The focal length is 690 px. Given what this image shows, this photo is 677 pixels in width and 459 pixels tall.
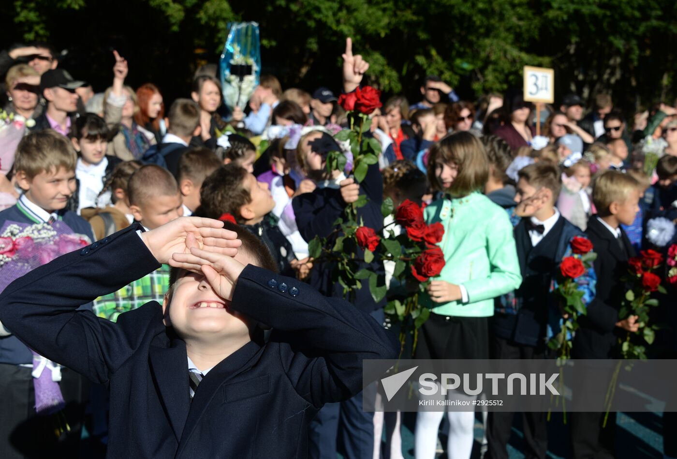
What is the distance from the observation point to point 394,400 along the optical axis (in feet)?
15.9

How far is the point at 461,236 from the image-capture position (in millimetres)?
4305

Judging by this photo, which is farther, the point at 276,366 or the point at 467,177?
the point at 467,177

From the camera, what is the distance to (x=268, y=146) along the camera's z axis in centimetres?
617

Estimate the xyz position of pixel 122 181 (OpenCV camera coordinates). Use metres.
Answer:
(-1.58, -0.35, 5.06)

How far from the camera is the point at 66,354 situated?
85.0 inches

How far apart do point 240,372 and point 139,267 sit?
17.9 inches

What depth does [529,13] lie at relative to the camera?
52.5 ft

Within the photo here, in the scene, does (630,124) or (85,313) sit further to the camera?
(630,124)

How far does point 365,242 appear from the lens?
3.52 m

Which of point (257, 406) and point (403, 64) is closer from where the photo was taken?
point (257, 406)

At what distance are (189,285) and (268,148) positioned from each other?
400 cm

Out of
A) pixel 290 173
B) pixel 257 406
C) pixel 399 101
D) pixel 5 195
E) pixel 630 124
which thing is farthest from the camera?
pixel 630 124

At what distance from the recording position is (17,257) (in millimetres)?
3203

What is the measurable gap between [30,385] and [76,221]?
1040 mm

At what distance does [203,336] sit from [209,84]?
5854 mm

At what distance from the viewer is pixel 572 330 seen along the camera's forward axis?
14.4 feet

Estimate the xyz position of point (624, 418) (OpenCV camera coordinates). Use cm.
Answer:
(230, 152, 559)

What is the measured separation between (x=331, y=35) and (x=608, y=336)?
10325 mm

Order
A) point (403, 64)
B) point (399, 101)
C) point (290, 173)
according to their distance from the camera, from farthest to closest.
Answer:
point (403, 64) > point (399, 101) > point (290, 173)

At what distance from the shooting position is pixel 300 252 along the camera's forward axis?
4773 millimetres

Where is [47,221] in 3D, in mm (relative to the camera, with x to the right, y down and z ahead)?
(-1619, -42, 3854)

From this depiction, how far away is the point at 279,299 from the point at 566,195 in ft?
16.3
